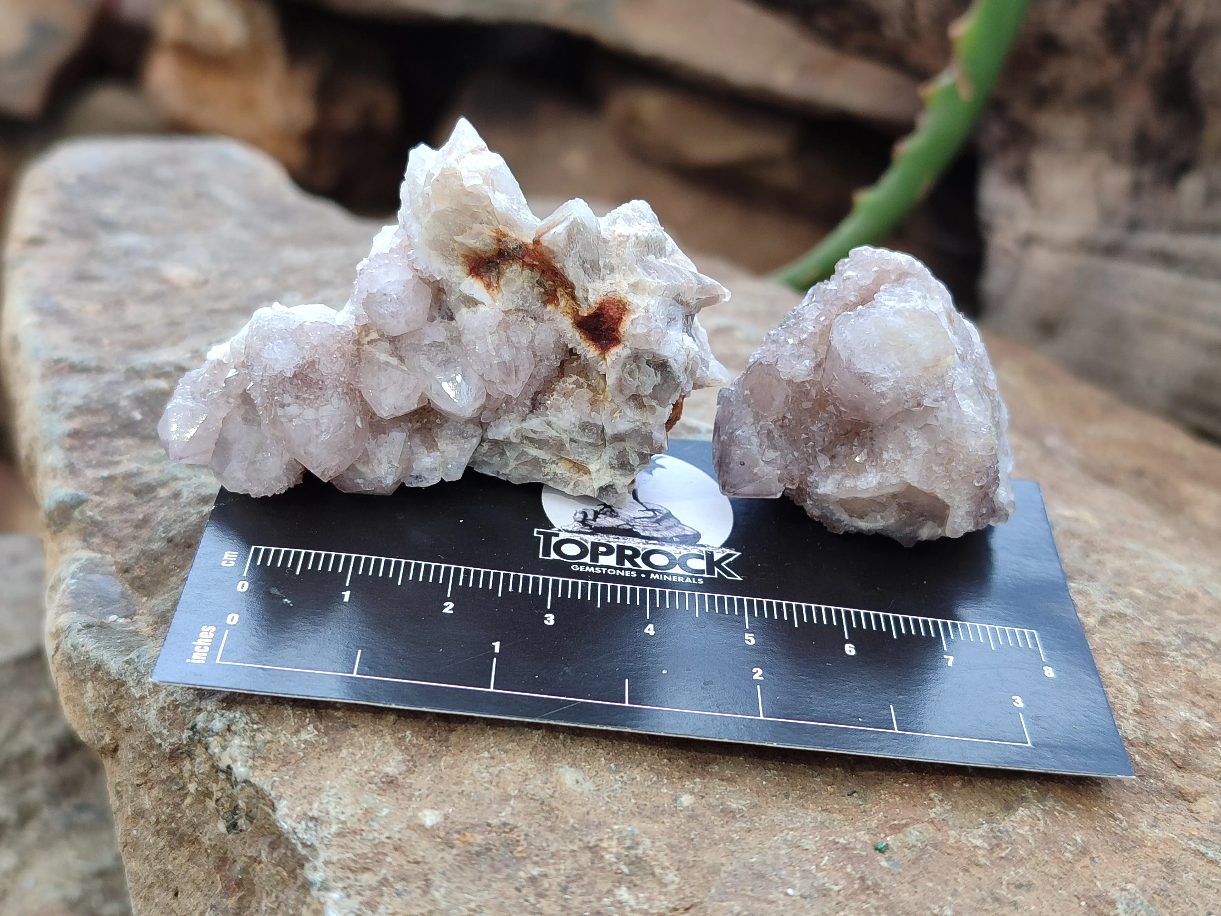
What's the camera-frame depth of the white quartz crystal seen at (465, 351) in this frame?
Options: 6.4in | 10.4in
6.4in
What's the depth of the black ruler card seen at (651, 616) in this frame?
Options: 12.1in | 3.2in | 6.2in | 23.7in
6.2in
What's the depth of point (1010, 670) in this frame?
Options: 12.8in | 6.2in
6.2in
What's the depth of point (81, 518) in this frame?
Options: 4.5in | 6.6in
6.6in
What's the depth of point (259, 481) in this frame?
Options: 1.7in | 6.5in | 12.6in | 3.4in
6.5in
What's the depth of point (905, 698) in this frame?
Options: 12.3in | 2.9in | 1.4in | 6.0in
6.0in
